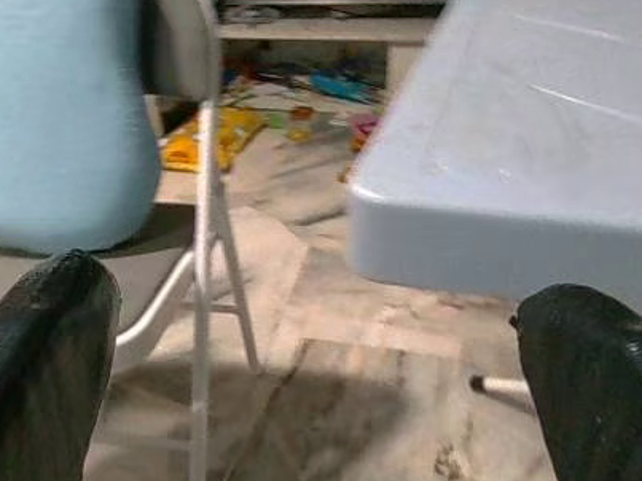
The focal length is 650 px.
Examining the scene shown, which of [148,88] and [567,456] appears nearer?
[567,456]

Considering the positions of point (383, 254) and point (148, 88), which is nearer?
point (383, 254)

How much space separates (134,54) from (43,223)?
9.69 inches

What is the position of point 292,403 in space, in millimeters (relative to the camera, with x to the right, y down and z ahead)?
(-53, 293, 1154)

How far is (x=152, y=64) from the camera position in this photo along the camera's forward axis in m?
0.851

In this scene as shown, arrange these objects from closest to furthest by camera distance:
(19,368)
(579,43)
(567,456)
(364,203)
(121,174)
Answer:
(19,368) → (567,456) → (364,203) → (579,43) → (121,174)

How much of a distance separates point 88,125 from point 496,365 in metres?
0.842

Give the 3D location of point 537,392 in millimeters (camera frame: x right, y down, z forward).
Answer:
(32, 23, 100)

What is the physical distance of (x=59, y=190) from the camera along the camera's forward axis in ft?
2.668

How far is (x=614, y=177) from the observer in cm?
26.6

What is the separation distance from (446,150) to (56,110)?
656mm

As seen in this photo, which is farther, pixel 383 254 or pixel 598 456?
pixel 383 254

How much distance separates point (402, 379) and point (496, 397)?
6.53 inches

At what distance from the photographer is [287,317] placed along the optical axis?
53.45 inches

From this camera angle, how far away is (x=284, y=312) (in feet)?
4.505

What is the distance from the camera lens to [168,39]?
84.1 centimetres

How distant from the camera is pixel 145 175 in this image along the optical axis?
0.828 m

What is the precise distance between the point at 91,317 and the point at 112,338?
15 millimetres

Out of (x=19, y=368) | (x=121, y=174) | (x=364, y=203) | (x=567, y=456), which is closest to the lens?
(x=19, y=368)

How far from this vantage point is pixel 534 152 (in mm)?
288

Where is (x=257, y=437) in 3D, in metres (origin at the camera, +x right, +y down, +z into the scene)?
(-0.110, 0.336, 1.090)

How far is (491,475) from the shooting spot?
1026 mm

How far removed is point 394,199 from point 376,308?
113.4 cm
